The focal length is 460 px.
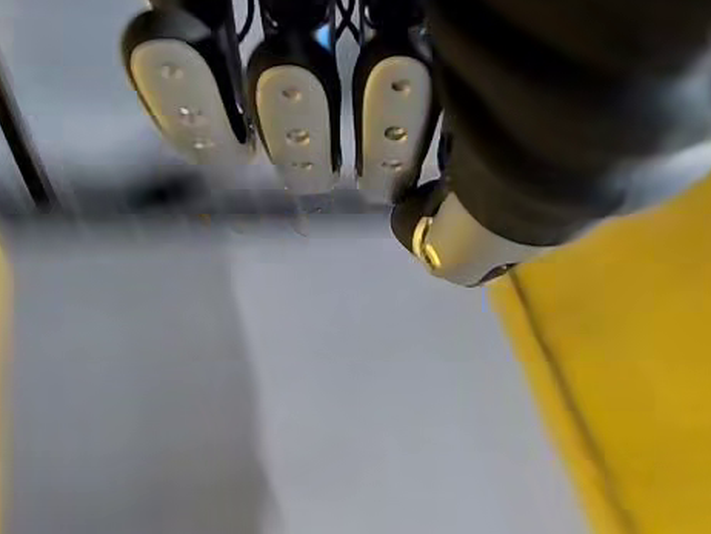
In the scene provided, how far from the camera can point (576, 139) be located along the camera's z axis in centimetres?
5.6

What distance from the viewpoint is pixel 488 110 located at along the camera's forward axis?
0.205 ft

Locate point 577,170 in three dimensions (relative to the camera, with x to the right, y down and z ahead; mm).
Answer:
(30, -13, 60)

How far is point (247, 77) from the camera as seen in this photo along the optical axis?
0.325 ft

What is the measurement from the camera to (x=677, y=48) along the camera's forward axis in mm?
46

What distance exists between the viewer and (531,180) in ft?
0.214

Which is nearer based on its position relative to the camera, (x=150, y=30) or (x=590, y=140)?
(x=590, y=140)

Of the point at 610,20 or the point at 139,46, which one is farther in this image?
the point at 139,46

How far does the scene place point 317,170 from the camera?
114 millimetres

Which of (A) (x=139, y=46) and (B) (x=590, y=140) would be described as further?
(A) (x=139, y=46)

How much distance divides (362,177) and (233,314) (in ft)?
2.536

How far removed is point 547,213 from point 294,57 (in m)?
0.056

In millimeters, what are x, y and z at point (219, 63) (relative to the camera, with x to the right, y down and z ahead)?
(-26, -39, 89)

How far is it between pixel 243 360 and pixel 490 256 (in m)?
0.774

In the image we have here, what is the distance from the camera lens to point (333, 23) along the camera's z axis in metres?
0.086

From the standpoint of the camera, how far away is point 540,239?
3.21 inches

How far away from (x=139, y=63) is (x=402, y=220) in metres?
0.066

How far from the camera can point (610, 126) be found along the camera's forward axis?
0.053 metres

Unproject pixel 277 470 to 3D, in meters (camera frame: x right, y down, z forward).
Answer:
(-0.124, 0.329, 0.766)
